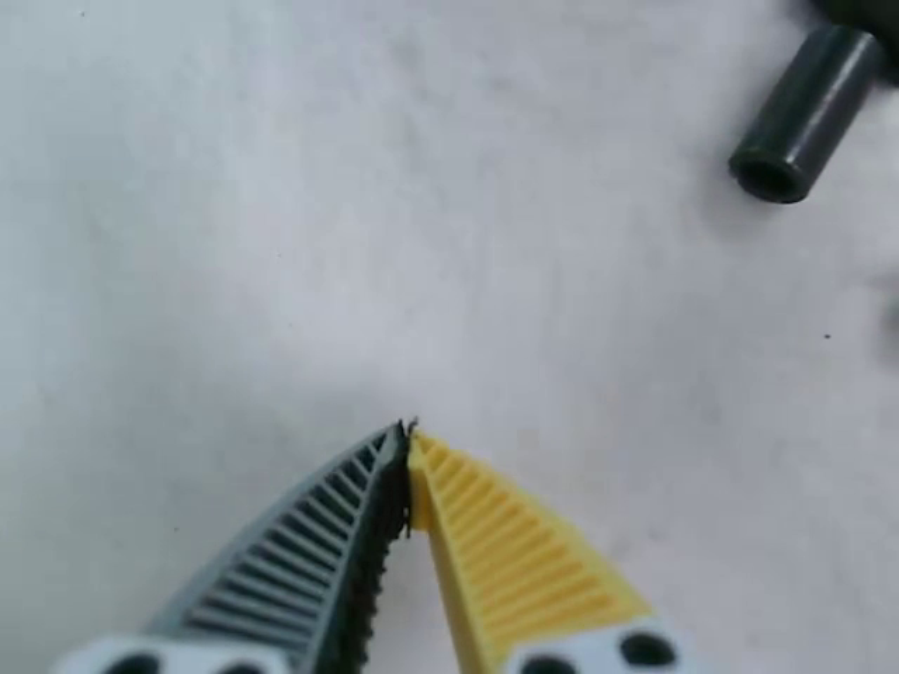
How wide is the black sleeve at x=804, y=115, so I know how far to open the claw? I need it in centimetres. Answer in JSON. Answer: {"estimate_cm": 1.7}
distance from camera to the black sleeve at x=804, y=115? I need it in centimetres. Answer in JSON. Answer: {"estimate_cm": 13.1}
